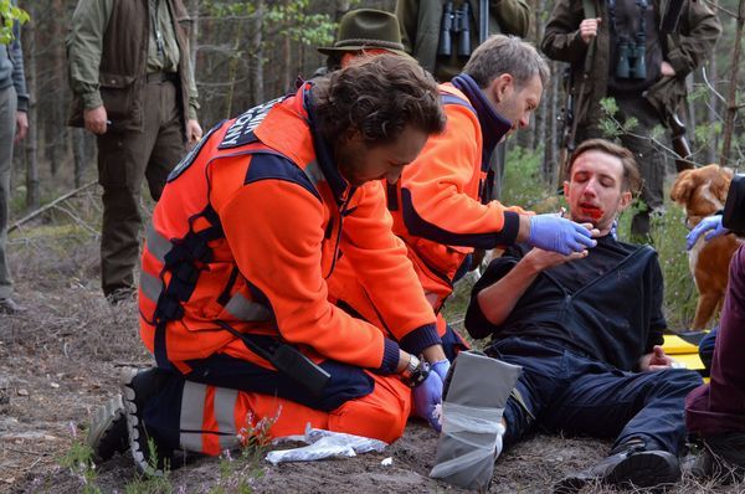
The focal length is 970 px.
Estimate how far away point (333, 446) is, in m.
3.162
